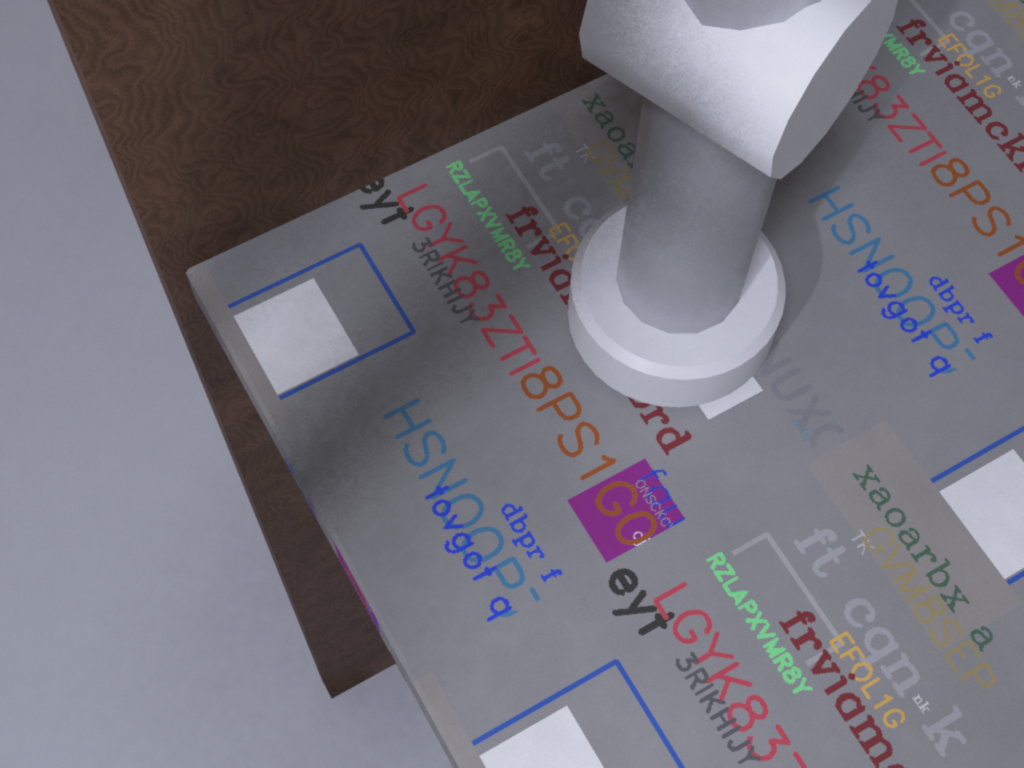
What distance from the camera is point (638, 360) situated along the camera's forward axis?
611 millimetres

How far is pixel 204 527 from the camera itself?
1.428 meters

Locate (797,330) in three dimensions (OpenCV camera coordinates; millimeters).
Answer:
(127, -24, 656)

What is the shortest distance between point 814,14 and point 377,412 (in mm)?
275

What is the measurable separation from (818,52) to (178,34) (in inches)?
9.34

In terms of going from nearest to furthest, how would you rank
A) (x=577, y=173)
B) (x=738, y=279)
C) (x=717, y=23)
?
(x=717, y=23), (x=738, y=279), (x=577, y=173)

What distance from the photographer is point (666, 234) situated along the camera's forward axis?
552mm

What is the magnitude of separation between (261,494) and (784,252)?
38.5cm

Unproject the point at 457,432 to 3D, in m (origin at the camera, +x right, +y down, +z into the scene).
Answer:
(-0.023, 0.021, 0.633)

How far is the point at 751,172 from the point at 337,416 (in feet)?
0.716

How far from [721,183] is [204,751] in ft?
3.209

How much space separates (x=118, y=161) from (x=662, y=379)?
235mm

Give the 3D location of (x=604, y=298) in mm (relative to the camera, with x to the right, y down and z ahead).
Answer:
(39, -36, 622)

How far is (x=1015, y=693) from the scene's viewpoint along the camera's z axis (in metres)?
0.586

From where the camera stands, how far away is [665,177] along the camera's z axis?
0.523 m

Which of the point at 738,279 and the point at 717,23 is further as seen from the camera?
the point at 738,279

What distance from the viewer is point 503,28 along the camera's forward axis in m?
0.641

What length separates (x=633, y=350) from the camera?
0.611 metres

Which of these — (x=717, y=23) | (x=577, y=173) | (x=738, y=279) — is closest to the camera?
(x=717, y=23)

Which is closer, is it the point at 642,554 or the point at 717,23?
the point at 717,23

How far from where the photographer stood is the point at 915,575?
1.992 feet

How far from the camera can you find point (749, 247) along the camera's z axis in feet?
1.875
